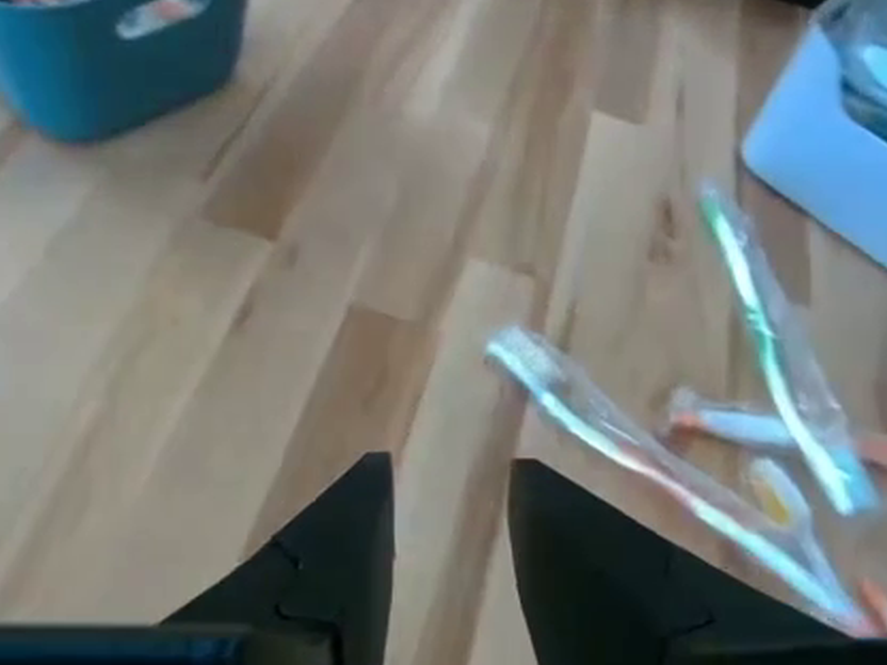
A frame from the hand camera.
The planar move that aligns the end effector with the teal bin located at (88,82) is 14 cm left and 8 cm up.
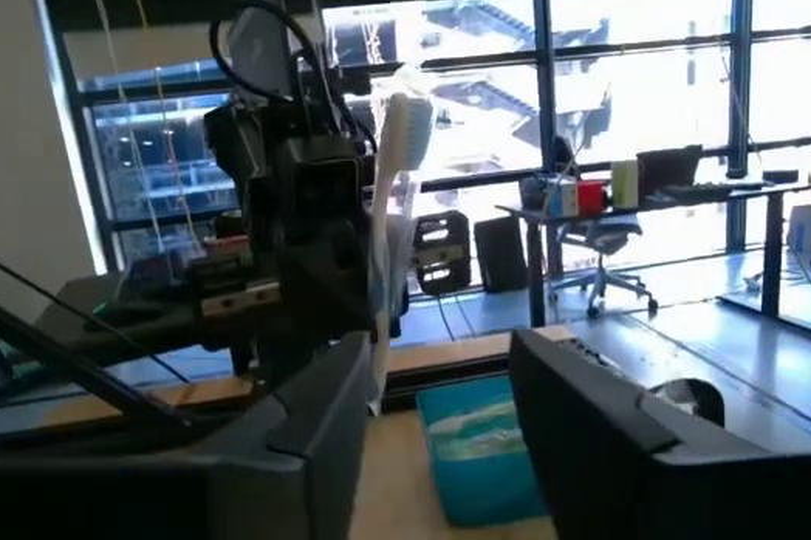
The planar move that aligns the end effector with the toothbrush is 1 cm left and 3 cm up.
